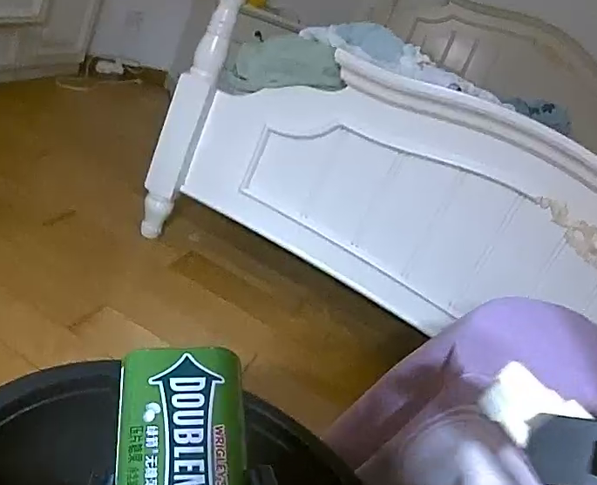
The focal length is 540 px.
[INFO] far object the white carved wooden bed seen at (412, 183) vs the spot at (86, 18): the spot at (86, 18)
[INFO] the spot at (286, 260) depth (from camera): 150.1 cm
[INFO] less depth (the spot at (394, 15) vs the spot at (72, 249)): the spot at (72, 249)
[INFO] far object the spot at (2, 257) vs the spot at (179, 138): the spot at (179, 138)
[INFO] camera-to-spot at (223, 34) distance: 112.0 cm
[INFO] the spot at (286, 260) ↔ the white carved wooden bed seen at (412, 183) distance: 49.8 cm
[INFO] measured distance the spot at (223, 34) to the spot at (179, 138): 26.4 cm
